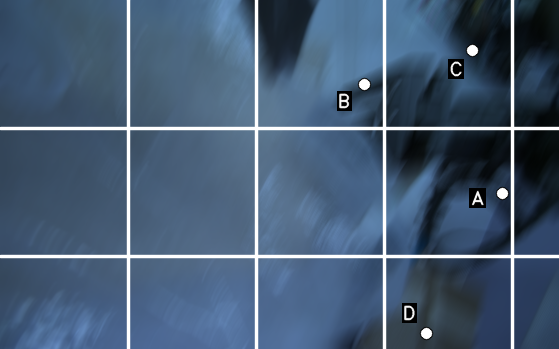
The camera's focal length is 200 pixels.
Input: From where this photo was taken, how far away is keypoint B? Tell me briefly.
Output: About 6.5 inches from the camera.
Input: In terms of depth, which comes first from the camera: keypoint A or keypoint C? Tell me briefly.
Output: The closer one is keypoint A.
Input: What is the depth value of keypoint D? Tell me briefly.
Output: Estimated at 13.5 inches.
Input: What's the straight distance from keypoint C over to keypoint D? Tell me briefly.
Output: They're about 19.0 inches apart.
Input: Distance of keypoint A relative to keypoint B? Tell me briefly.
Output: Best guess: 6.3 inches.
